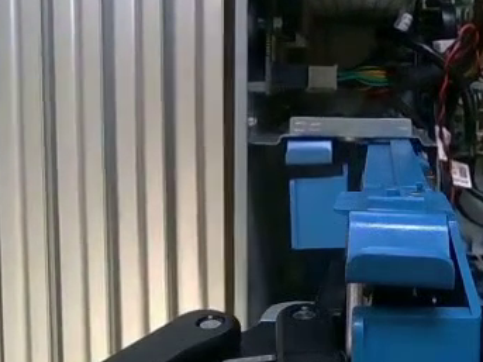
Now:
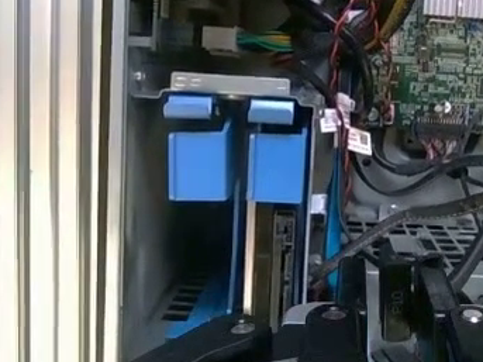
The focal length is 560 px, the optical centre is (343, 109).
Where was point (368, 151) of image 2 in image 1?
[468, 184]
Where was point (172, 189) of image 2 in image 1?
[294, 237]
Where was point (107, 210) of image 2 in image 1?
[233, 263]
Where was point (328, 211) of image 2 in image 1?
hidden
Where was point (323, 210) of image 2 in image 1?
hidden
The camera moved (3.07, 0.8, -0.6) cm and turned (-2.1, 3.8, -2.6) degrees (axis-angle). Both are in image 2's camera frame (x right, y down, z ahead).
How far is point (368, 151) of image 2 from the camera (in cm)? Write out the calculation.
In image 1: (468, 184)
Lens distortion: small
With the camera's turn undone = (468, 184) rotated by (2.1, -3.8, 2.6) degrees = (426, 167)
Shift in x = 426 - 368 = 58 px
Pixels from centre = 426 - 343 = 83 px
Depth = (focal length * move right - pixels from centre * move ahead) / shift = (560 * 3.07 - 83 * (-0.6)) / 58 = (1719.2 - (-49.8)) / 58 = 1769 / 58 = 30.5 cm
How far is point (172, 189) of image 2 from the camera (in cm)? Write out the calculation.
In image 1: (294, 237)
Lens distortion: small
With the camera's turn undone = (294, 237) rotated by (2.1, -3.8, 2.6) degrees = (252, 213)
Shift in x = 252 - 172 = 80 px
Pixels from centre = 252 - 343 = -91 px
Depth = (focal length * move right - pixels from centre * move ahead) / shift = (560 * 3.07 - (-91) * (-0.6)) / 80 = (1719.2 - 54.6) / 80 = 1664.6 / 80 = 20.8 cm
